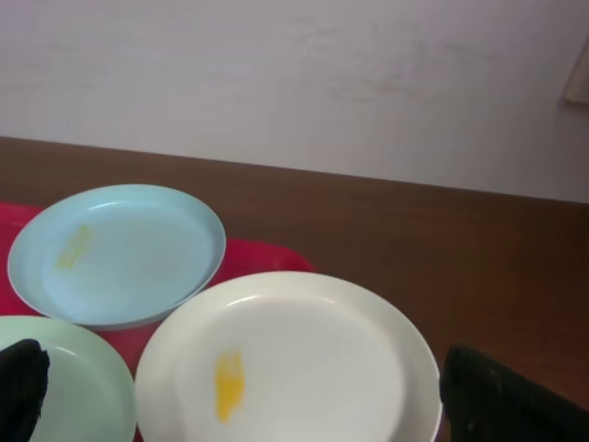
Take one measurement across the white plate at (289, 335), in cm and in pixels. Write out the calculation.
True span ≈ 18.5 cm
Edges: (142, 357), (432, 357)
Apparent span = 432 - 142 = 290 px
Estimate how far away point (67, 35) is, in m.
0.57
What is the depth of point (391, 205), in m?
0.54
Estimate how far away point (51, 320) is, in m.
0.30
